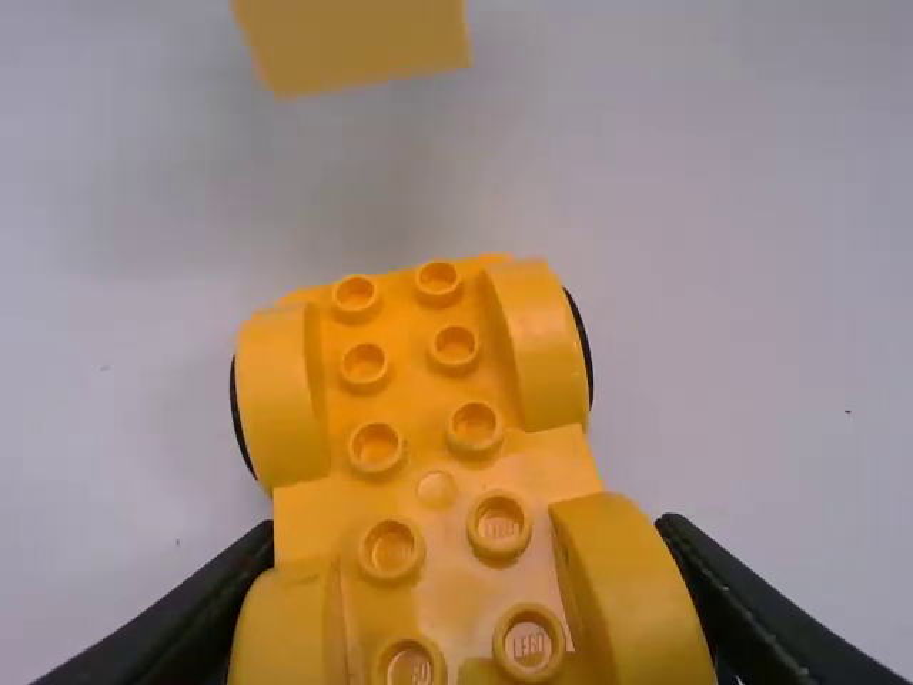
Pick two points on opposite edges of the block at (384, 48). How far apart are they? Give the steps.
Real span ≈ 3.3 cm
Endpoints: (250, 48), (471, 48)
Span in the image = 471 - 250 = 221 px
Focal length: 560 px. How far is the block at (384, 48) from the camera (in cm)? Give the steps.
Distance from the camera = focal length · real span / span in the image = 560 · 3.3 / 221 = 8.4 cm
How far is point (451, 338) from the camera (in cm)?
10.1
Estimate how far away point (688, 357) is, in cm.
12.7
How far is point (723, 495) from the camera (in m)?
0.108
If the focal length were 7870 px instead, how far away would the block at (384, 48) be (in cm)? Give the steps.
Distance from the camera = focal length · real span / span in the image = 7870 · 3.3 / 221 = 117.5 cm
